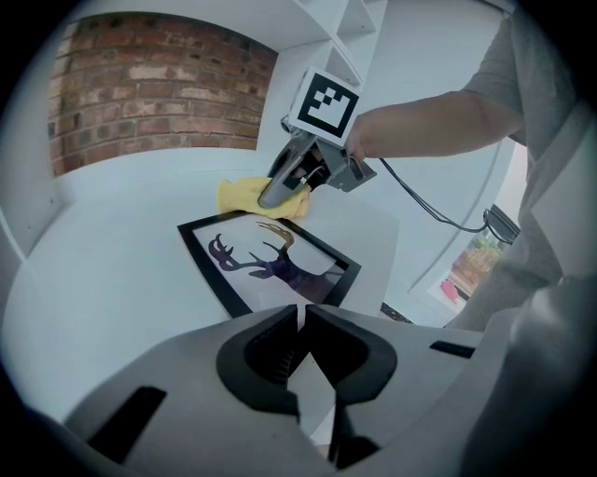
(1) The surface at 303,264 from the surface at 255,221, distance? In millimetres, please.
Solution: Somewhere around 106 mm.
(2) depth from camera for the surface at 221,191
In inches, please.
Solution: Close to 7.5 in.
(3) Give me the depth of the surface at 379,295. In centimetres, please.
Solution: 14.7 cm, roughly.
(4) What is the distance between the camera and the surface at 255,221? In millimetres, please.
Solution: About 212 mm from the camera.
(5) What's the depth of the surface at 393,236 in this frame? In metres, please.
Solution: It's roughly 0.331 m from the lens.
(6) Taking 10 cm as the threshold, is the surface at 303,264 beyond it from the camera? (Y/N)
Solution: Y.
